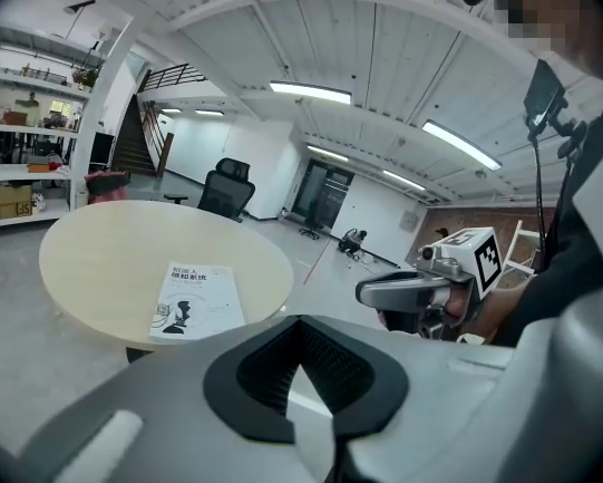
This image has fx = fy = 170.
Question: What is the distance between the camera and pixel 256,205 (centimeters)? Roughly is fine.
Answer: approximately 451 centimeters

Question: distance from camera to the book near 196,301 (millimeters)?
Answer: approximately 338 millimeters

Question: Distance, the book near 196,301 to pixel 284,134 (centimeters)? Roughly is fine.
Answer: approximately 479 centimeters

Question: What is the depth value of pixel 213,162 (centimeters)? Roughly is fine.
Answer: approximately 460 centimeters

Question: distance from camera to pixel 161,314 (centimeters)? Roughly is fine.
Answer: approximately 26 centimeters

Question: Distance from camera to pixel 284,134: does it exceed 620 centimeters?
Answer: no

